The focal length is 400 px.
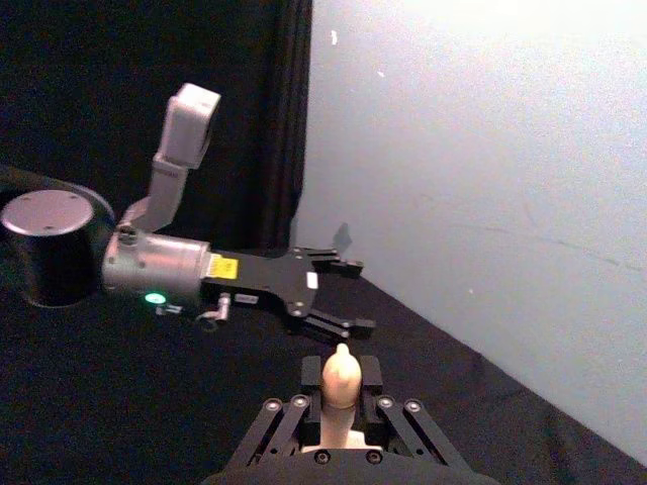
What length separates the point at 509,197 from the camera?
499mm

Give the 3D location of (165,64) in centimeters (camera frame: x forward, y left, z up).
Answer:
(84.9, 33.6, 38.4)

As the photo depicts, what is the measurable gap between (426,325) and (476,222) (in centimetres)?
17.0

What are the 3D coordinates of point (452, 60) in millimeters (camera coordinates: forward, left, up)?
(569, -188, 263)

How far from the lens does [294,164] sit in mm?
964

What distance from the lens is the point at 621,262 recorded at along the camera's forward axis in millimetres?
393

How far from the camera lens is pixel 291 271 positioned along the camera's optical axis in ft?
1.18

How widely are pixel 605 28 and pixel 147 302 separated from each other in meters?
0.51

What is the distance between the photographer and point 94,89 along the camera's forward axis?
0.81 m

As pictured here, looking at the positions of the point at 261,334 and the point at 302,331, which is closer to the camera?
the point at 302,331

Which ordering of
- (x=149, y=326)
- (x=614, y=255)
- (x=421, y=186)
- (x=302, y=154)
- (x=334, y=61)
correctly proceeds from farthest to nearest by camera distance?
(x=302, y=154) → (x=334, y=61) → (x=421, y=186) → (x=149, y=326) → (x=614, y=255)

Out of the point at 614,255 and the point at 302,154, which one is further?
the point at 302,154

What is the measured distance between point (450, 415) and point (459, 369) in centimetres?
9.5

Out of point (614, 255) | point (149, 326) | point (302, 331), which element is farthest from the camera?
point (149, 326)

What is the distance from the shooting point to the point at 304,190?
0.98 meters

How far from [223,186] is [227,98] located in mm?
205

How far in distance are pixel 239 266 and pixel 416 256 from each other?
37.5cm

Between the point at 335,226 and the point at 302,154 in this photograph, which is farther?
the point at 302,154

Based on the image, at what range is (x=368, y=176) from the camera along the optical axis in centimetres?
75.3

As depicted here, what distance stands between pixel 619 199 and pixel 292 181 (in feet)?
2.28

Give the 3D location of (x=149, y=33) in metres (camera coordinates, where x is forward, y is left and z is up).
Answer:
(0.821, 0.359, 0.435)

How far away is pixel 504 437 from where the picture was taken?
15.16 inches

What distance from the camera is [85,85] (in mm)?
800
